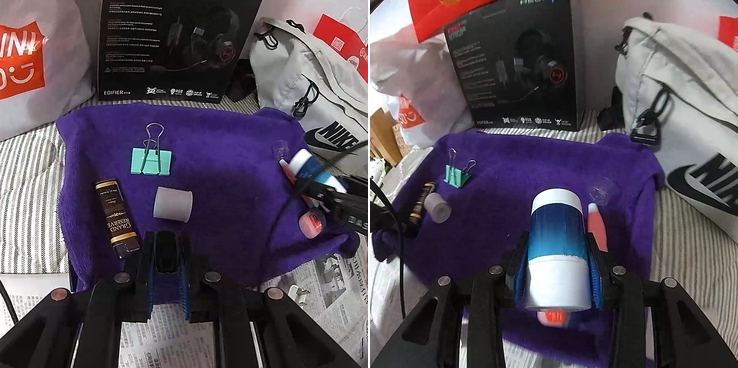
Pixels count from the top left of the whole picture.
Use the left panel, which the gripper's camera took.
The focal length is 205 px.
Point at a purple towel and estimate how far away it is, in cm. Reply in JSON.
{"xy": [218, 167], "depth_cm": 24.2}
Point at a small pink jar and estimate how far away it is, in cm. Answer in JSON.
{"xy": [311, 222], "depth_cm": 20.2}
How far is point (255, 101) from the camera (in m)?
0.377
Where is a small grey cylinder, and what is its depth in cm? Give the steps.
Position in the image: (173, 204)
Opposite edges: (154, 202), (191, 207)
Apparent size = √((191 - 154)² + (207 - 202)²) = 37 px
True size ≈ 3.3 cm
Distance = focal length × true size / apparent size = 205 × 3.3 / 37 = 18.3 cm
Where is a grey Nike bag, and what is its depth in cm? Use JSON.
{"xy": [321, 87], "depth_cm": 23.3}
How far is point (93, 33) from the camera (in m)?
0.193
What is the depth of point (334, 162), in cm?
29.8
